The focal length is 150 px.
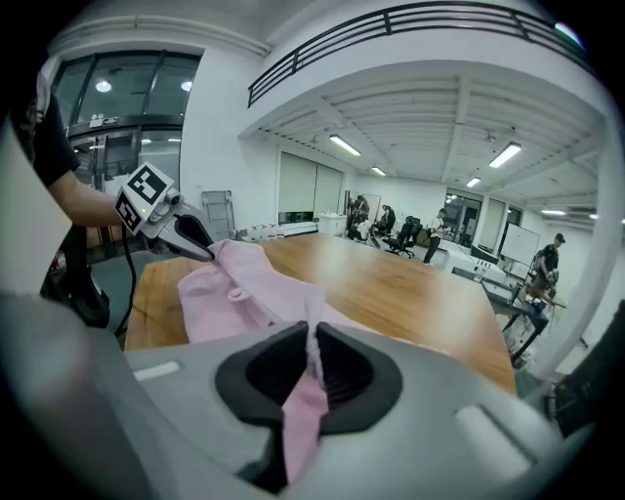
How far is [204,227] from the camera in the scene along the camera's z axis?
0.781ft

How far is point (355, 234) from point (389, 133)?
291.3 cm

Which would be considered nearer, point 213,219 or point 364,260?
point 364,260

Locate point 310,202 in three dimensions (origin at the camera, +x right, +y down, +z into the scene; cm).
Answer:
(-12.7, -174.1, 521.9)

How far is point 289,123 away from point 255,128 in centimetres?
75.5

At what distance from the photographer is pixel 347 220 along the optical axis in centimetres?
545.4

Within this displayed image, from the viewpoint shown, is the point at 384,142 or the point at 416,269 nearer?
the point at 416,269

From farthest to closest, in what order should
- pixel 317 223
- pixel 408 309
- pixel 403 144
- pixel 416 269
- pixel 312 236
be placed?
pixel 317 223
pixel 403 144
pixel 312 236
pixel 416 269
pixel 408 309

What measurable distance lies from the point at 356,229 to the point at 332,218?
2.779 ft

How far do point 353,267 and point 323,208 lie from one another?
5626mm

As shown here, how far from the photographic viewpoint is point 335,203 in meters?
6.327

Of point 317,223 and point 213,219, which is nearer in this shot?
point 213,219

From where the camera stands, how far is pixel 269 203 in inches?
150.70

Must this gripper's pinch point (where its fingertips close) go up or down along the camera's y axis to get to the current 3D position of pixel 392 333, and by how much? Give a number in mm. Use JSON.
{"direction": "down", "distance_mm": 117}

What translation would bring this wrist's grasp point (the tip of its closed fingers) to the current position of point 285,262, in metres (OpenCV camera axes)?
(-0.096, -0.009, 0.431)

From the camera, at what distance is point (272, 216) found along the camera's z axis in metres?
4.056

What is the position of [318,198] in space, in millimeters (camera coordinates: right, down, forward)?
(204, -1988, 5485)

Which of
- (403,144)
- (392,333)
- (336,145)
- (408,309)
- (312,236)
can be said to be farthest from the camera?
(336,145)

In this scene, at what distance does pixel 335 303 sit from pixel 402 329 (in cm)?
16.4

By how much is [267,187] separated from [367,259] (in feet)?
12.283

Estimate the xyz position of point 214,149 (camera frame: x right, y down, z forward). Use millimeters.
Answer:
(-2072, -2102, 2376)

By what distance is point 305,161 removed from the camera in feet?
14.535

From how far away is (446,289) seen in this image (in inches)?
16.38

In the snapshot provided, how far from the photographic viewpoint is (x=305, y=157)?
4.189 metres

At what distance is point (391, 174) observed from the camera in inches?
205.91

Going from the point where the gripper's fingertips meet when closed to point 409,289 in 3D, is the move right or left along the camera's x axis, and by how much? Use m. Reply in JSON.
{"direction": "right", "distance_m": 0.315}

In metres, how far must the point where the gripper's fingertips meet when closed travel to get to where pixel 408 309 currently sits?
0.350
